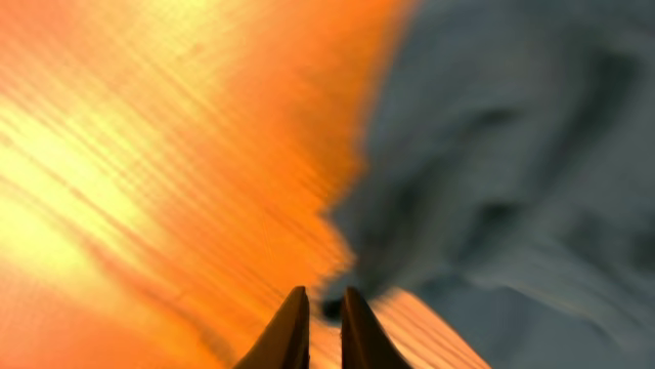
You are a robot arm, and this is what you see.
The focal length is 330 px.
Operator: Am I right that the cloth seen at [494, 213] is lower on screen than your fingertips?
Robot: No.
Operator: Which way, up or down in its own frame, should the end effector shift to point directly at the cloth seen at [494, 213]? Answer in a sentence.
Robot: It's down in the gripper's frame.
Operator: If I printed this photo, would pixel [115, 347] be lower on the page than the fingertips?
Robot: Yes.
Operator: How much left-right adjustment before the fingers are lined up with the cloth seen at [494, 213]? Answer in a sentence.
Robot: That's 102 mm right.
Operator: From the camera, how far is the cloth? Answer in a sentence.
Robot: It's about 202 mm away.
